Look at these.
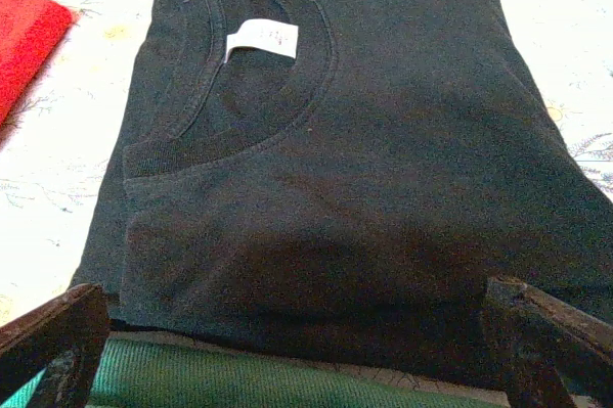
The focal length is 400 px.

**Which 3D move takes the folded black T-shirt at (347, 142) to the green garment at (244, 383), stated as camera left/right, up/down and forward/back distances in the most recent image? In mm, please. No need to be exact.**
Left: 44 millimetres; down: 83 millimetres; back: 66 millimetres.

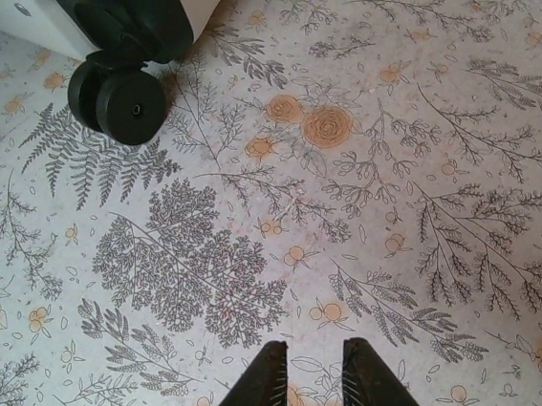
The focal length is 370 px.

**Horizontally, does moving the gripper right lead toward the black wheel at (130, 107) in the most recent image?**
No.

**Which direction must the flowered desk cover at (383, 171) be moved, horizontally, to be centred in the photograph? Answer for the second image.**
Left.

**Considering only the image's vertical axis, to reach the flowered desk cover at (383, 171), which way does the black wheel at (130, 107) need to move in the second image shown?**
Down.

